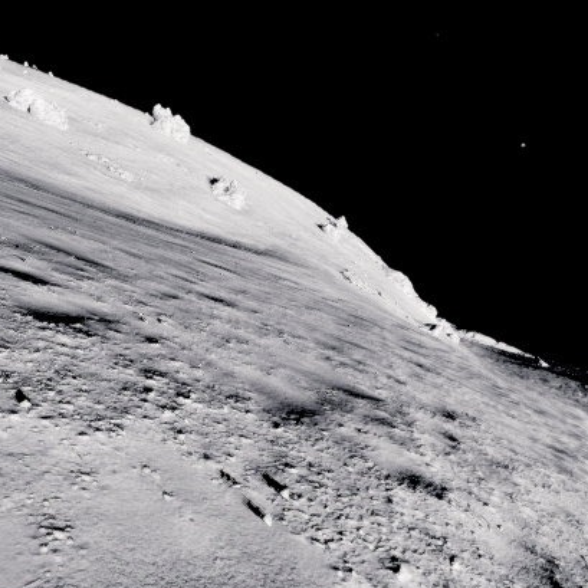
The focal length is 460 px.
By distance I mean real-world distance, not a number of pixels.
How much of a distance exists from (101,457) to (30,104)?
200ft

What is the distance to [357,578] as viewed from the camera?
2.20 metres

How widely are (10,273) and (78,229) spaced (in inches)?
205

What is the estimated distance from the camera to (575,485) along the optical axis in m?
6.95

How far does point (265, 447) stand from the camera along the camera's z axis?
3093 millimetres

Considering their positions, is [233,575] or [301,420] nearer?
[233,575]

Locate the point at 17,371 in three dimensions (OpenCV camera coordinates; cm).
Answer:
(-162, 46, 254)

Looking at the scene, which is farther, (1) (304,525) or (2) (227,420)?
(2) (227,420)

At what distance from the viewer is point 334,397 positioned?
510 centimetres

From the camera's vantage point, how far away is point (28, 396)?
2.35 metres

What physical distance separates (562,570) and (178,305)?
4.75 m

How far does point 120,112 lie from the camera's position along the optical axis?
2865 inches

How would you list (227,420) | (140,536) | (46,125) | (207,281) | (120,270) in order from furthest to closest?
(46,125) > (207,281) > (120,270) > (227,420) > (140,536)

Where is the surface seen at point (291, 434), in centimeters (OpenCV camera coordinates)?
(-4, 109, 351)

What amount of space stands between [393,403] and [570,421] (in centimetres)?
1572

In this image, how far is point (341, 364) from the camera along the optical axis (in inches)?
279

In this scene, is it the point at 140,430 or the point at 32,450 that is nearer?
the point at 32,450

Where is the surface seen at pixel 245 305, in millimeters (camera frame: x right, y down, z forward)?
(-944, 229, 8501)

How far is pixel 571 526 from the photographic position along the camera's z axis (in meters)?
4.83

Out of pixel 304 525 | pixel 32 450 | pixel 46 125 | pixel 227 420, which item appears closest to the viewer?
pixel 32 450

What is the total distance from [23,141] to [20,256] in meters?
43.1

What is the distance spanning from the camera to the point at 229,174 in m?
77.9

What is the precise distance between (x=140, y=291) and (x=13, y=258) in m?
1.56
